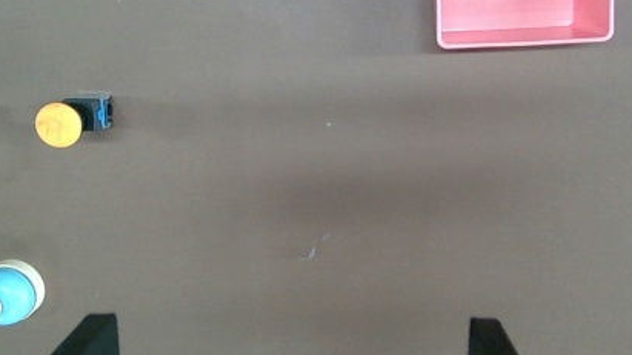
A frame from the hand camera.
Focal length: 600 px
**Question:** The yellow cap — how wide is it in reality, in mm? Roughly is fine.
**Answer:** around 39 millimeters

**Question:** Estimate how far from the lens the yellow cap is. Give it in mm. Roughly is fine.
**Answer:** around 504 millimeters

